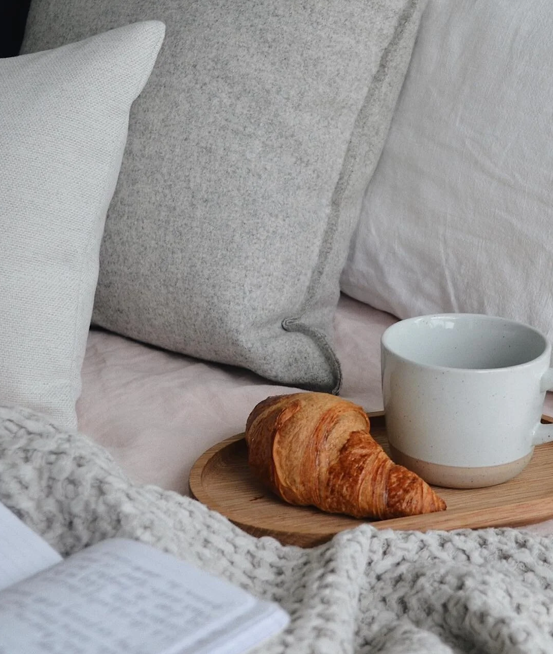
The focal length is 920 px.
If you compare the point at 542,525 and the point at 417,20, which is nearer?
the point at 542,525

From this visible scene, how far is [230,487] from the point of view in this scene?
71 cm

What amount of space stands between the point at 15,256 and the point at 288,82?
1.00ft

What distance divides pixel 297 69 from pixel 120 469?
1.49 ft

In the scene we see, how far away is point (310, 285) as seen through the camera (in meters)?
0.94

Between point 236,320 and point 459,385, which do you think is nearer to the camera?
point 459,385

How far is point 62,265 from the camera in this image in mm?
788

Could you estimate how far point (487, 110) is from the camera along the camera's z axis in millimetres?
868

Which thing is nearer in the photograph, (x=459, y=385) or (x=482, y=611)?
(x=482, y=611)

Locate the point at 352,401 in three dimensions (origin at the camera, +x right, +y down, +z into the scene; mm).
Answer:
(72, 71, 874)

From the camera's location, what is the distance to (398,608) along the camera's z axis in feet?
1.71

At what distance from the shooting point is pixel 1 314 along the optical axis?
0.76 m

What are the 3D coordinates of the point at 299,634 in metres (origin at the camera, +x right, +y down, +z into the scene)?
(0.01, 0.14, 0.42)

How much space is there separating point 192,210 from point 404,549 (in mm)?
419

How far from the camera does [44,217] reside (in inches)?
30.4

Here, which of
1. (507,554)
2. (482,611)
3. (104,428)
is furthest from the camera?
(104,428)

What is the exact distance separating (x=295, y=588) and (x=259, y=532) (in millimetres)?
121

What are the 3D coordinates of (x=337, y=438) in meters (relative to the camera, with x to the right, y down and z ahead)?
(0.04, 0.08, 0.66)

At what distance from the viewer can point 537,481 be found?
705 mm

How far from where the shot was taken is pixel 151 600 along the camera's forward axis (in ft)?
1.22

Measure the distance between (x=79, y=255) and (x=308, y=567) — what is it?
0.39 metres

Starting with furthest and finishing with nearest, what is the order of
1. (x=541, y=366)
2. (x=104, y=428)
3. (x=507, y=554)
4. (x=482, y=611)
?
(x=104, y=428)
(x=541, y=366)
(x=507, y=554)
(x=482, y=611)

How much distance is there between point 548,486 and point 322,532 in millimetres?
186
